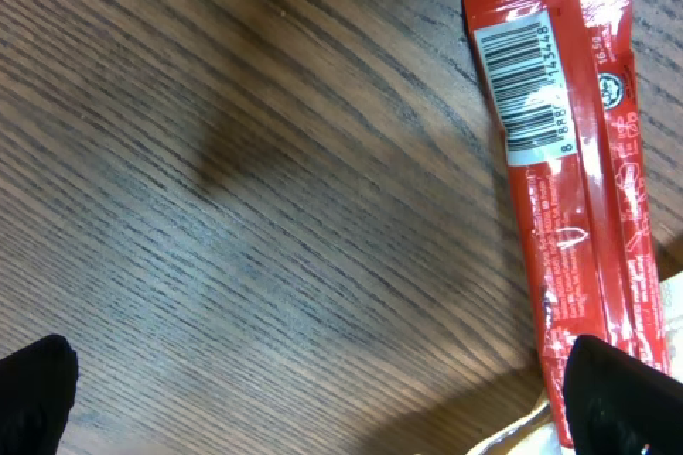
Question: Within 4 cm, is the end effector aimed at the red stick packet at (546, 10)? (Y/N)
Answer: N

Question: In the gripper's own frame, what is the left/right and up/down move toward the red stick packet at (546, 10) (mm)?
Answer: right by 52 mm, up by 66 mm

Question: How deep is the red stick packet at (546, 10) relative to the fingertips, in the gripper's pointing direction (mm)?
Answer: 38 mm

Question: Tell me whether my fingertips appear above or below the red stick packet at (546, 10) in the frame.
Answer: below

